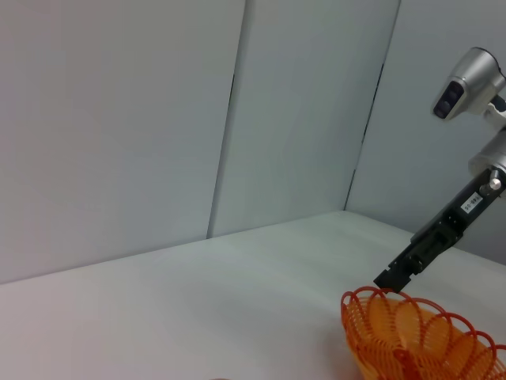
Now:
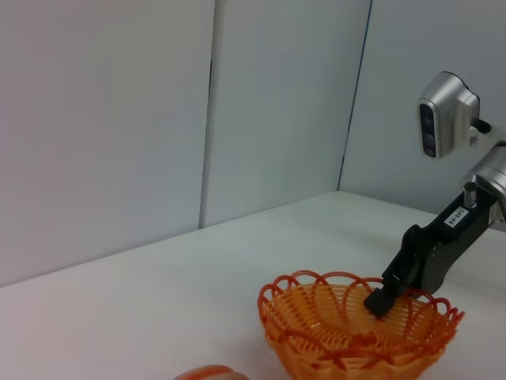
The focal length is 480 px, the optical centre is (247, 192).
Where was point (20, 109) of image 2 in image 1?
[49, 109]
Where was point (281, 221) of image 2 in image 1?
[288, 236]
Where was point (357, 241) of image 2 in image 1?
[363, 262]
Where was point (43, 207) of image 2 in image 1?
[60, 206]
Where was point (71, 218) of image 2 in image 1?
[86, 218]
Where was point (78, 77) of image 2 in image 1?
[106, 82]
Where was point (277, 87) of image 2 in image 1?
[295, 104]
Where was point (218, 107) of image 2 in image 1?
[237, 120]
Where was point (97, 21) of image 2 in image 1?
[130, 29]
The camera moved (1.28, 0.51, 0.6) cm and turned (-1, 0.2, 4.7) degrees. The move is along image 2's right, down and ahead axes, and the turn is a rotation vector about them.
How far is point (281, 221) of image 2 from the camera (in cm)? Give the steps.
Same point in image 1: (288, 236)
Lens distortion: small
Without the rotation = (288, 236) rotated by (1, -0.2, -4.7) degrees = (289, 224)
Shift in x = 289 − 281 = 8 px, too small to triangulate
Depth by eye ≈ 71.0 cm
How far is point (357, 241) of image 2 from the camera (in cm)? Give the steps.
Same point in image 1: (363, 262)
Lens distortion: small
Without the rotation = (363, 262) rotated by (1, -0.2, -4.7) degrees = (366, 244)
Shift in x = 366 − 357 = 9 px, too small to triangulate
Depth by eye ≈ 66.2 cm
